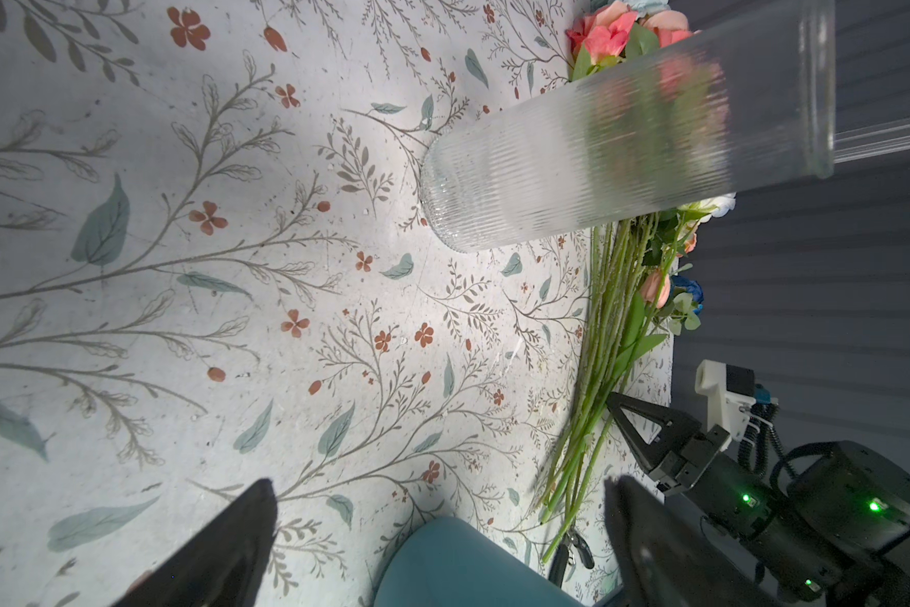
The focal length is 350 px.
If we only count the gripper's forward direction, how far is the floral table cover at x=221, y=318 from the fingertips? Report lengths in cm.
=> 8.4
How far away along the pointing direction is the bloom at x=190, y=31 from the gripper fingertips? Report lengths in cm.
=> 13.1
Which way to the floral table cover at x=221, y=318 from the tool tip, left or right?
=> left
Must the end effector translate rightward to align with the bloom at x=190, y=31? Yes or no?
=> no
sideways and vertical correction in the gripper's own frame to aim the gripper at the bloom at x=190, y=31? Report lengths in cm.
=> left: 11.2 and up: 11.9
